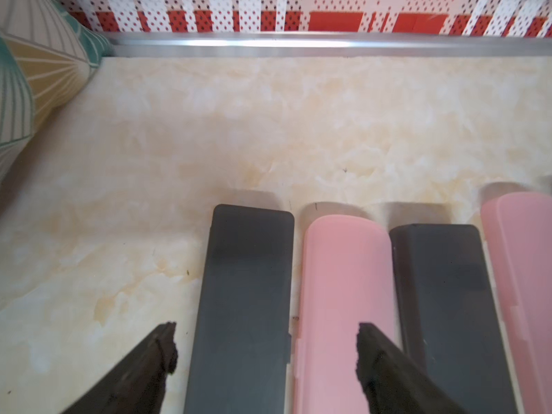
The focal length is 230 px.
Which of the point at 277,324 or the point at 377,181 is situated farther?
the point at 377,181

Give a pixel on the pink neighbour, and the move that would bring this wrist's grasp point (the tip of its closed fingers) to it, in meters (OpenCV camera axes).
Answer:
[341,286], offset (0.058, 0.011, 0.098)

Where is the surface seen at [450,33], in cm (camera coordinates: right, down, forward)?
(23.6, -22.0, 32.7)

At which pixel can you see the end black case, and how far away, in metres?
(244,286), 0.178 metres

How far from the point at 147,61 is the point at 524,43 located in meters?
0.47

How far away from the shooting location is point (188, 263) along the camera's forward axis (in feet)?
0.65

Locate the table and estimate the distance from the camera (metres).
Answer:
(252, 125), 0.234 metres

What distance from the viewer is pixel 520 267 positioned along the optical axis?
0.21 m

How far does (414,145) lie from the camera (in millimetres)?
250

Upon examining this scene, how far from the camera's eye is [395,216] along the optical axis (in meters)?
0.23

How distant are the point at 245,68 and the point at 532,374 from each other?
1.187 ft

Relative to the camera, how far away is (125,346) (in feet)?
0.58

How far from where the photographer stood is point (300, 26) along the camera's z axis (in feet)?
0.98

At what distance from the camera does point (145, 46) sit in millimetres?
248

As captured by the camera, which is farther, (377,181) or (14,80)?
(377,181)

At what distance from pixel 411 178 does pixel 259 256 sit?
0.17m

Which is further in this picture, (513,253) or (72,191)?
(513,253)

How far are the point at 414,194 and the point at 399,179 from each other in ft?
0.06

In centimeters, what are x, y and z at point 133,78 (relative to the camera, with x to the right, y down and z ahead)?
(-14.7, -12.3, 22.9)

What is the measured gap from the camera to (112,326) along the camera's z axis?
0.583 feet
